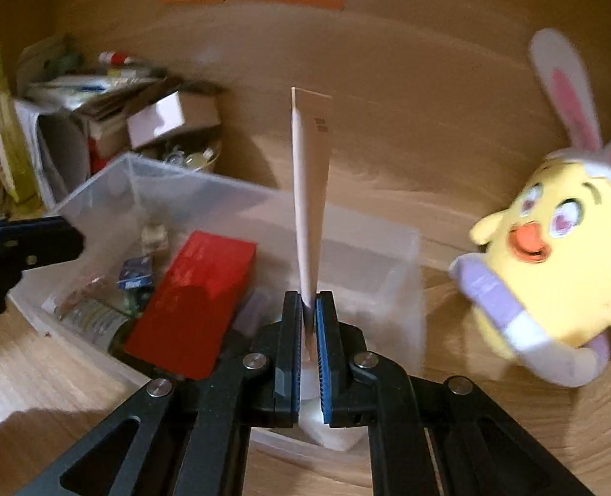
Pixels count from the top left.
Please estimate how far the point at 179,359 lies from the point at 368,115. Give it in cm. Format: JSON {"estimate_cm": 25.6}
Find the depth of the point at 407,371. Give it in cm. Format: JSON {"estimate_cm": 13.2}
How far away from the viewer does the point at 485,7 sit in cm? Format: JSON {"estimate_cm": 16.0}
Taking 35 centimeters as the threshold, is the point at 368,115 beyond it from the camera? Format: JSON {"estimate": false}
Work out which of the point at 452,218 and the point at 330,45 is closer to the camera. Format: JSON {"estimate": "point at 330,45"}
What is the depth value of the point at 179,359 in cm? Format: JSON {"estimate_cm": 15.7}
